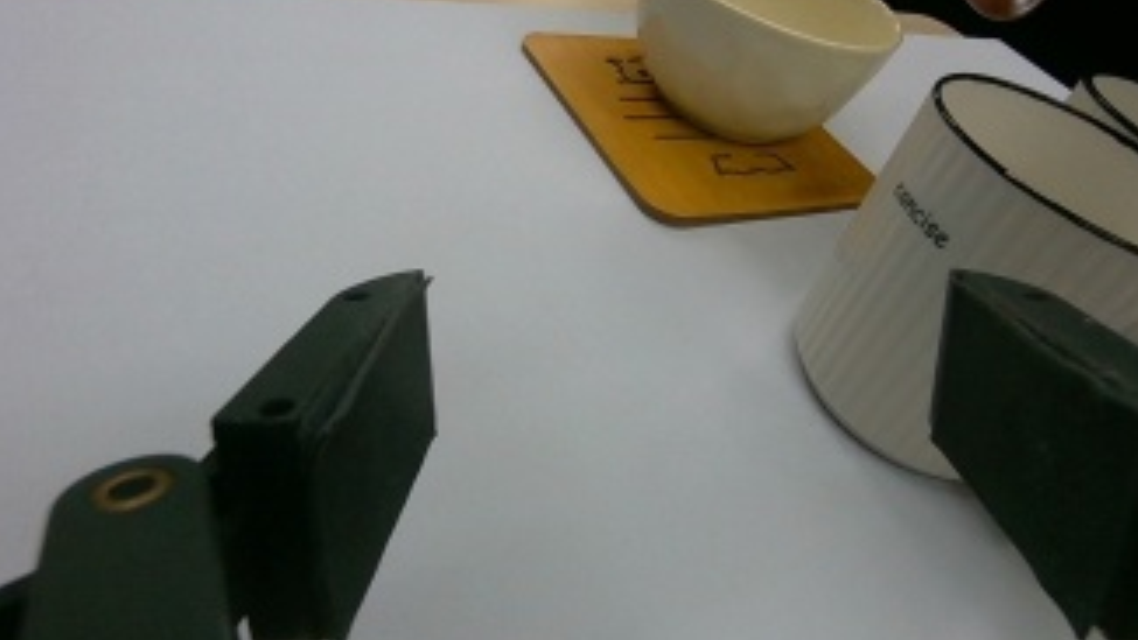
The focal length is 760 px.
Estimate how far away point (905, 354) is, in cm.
20.9
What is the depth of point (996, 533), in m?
0.223
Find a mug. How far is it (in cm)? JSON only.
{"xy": [1027, 197], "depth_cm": 17.5}
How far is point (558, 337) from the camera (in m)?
0.226
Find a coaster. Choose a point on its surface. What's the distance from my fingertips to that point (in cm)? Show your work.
Where the fingertips would meet: pixel (691, 306), depth ≈ 11.2 cm
Coaster: pixel (698, 180), depth ≈ 31.0 cm
Ahead = object depth − fingertip depth = 31.0 − 11.2 = 19.8 cm
Right of the fingertips ≈ 2.2 cm
Down from the fingertips ≈ -4.0 cm
Straight-line distance = √(ahead² + right² + down²) = √(19.8² + 2.2² + (-4.0)²) = 20.3 cm
